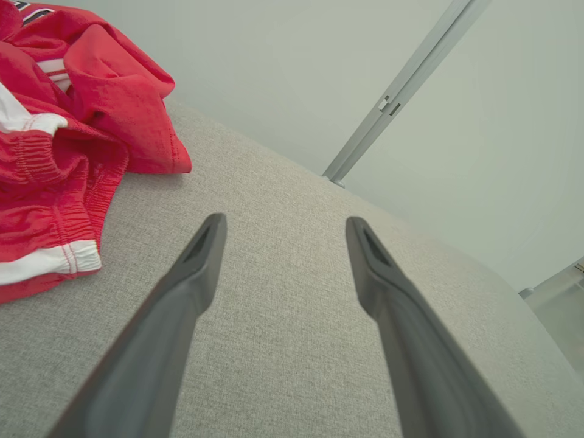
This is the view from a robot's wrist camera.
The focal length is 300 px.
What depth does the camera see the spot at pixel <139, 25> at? roughly 22.5 inches
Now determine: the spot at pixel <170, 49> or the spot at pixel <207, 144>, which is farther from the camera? the spot at pixel <170, 49>
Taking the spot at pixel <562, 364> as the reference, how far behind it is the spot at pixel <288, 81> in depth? roughly 5.7 inches
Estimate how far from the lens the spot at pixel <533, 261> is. roughly 41.2 inches
